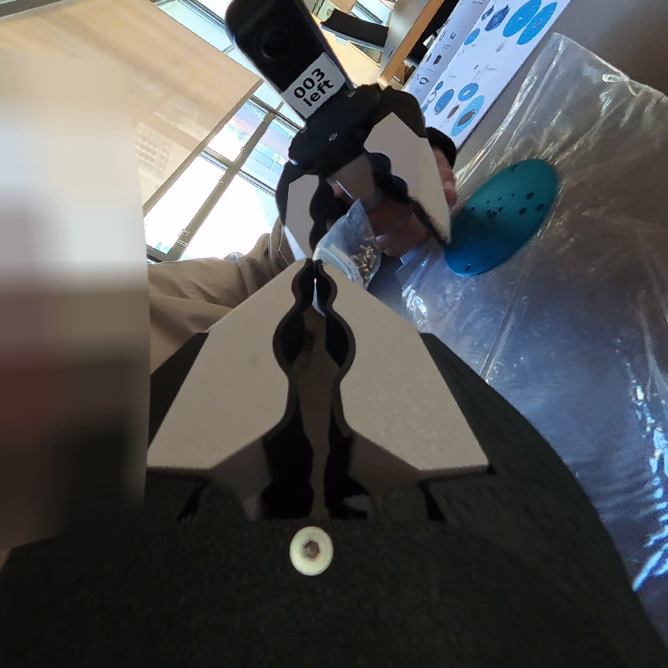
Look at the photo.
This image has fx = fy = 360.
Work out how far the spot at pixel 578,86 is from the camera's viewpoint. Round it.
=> around 20 cm
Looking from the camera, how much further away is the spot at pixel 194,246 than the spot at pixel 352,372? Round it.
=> around 231 cm
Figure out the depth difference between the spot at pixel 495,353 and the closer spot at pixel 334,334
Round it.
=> around 7 cm
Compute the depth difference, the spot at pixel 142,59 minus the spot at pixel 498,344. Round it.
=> around 232 cm
